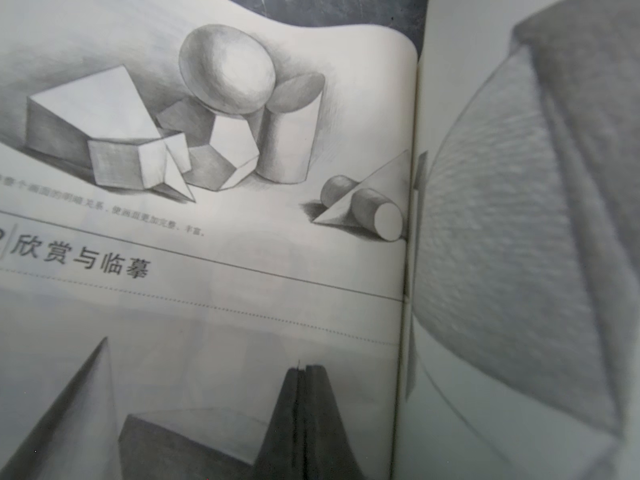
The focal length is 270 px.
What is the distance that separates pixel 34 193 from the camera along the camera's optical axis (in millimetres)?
79

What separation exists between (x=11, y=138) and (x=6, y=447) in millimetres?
86

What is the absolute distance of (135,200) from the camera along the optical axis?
0.09 m

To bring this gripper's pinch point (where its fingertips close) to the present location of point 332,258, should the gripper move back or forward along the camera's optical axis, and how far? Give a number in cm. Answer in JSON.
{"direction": "forward", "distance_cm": 1.8}

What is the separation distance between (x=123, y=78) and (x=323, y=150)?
0.08 m

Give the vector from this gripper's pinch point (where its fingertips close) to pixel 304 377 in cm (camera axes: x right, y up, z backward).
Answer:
(0.1, 0.4, 0.4)

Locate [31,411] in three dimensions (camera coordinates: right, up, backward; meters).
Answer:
(-0.085, -0.047, -0.074)

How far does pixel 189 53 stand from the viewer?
10.3 centimetres

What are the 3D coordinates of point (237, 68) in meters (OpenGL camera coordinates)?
(-0.035, 0.068, -0.110)

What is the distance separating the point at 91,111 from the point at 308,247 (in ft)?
0.29

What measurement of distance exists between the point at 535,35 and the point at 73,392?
0.504 ft

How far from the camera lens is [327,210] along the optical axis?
0.380 ft

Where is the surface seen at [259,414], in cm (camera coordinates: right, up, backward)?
(-2.2, -5.9, -9.7)

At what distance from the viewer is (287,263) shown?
108 millimetres

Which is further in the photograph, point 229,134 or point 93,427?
point 229,134

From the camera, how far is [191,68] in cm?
10.3

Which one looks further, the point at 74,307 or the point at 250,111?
the point at 250,111

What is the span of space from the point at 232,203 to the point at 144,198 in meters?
0.03

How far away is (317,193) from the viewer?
115 mm

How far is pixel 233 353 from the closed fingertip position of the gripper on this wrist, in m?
0.03

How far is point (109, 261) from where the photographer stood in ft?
0.28

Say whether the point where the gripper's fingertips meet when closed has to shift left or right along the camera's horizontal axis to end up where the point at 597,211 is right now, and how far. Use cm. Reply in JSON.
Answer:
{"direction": "right", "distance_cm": 6.0}

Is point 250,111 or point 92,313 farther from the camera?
point 250,111

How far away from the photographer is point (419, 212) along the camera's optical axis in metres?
0.12
